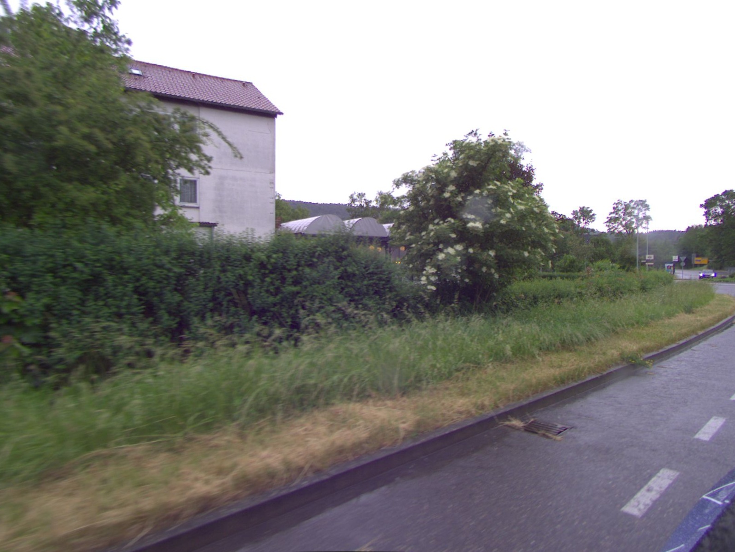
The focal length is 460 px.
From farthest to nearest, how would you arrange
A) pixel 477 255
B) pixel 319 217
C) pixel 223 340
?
pixel 319 217 → pixel 477 255 → pixel 223 340

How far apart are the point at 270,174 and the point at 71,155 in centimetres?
1725

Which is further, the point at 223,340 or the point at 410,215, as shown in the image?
the point at 410,215

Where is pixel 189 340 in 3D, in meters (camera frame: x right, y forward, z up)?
(-2.55, 6.47, -0.89)

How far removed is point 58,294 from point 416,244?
7323 mm

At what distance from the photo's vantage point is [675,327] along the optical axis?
36.4ft

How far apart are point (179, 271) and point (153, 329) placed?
0.89m

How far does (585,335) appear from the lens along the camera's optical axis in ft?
27.5

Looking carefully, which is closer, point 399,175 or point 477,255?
point 477,255

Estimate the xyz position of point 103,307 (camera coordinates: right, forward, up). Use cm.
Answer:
(-326, 551, -38)

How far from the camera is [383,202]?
36.5 feet

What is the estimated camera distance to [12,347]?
14.8 feet

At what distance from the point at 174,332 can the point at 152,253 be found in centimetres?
117

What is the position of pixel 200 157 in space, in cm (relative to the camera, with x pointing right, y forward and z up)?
(-252, 678, 173)

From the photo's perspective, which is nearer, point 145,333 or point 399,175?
point 145,333

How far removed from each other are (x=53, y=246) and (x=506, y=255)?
315 inches

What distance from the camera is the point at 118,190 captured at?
254 inches

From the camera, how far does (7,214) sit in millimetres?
5586

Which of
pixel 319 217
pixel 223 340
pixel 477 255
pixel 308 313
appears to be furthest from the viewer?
pixel 319 217

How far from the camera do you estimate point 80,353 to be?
561 cm

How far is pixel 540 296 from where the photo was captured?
13400mm

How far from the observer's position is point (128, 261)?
18.5 feet

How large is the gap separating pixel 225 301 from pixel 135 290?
4.12 feet
